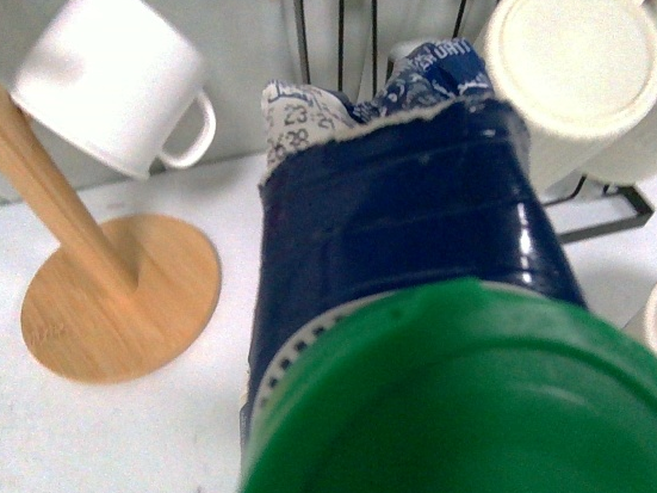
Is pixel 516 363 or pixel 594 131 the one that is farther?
pixel 594 131

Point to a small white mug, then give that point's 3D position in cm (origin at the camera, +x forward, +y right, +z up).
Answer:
(118, 78), at (20.6, -9.0, 7.2)

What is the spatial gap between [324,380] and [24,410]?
28.2 centimetres

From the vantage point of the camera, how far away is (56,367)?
0.916 ft

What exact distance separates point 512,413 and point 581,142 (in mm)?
150

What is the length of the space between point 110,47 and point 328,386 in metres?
0.19

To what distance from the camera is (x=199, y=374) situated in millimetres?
286

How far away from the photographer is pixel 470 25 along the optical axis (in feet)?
1.01

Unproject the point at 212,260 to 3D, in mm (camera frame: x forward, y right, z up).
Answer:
(321, -78, -10)

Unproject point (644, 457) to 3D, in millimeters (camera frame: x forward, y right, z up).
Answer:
(71, 49, -33)

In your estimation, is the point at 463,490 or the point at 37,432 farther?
the point at 37,432

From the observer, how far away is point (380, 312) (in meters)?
0.07

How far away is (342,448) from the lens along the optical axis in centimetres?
7.2

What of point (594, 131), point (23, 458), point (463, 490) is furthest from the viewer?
point (23, 458)

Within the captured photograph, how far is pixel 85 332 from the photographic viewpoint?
0.956ft

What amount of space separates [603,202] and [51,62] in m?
0.35

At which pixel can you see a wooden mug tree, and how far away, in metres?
[118, 296], 0.301 metres

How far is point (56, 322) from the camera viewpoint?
0.973 ft

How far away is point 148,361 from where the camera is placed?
10.97 inches
